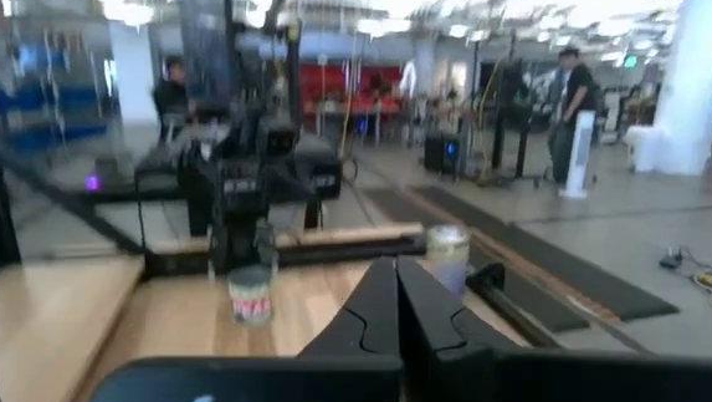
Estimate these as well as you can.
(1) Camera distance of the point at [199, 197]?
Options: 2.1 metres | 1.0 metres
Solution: 1.0 metres
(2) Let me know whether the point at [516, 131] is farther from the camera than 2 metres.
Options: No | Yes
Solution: Yes
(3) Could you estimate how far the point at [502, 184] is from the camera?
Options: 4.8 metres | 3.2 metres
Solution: 4.8 metres
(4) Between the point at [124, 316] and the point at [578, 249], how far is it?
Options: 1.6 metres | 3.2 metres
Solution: 3.2 metres
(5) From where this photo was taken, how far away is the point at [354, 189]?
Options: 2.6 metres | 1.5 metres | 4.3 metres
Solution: 4.3 metres
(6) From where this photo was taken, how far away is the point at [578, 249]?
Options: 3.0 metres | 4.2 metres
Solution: 3.0 metres
